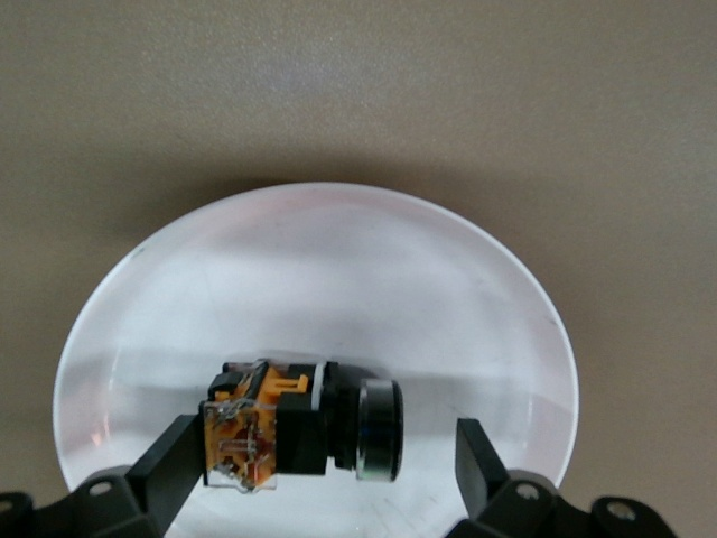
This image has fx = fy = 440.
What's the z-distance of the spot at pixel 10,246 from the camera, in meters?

Maybe 0.146 meters.

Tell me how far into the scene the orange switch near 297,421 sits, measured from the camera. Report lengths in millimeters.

It's 142 millimeters away.

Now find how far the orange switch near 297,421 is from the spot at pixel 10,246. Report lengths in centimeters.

Approximately 11.4 centimeters.

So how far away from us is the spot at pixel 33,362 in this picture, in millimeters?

158 millimeters from the camera.

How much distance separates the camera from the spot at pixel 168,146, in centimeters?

The camera is 14.1 centimeters from the spot at pixel 168,146.

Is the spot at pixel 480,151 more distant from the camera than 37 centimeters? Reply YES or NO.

NO

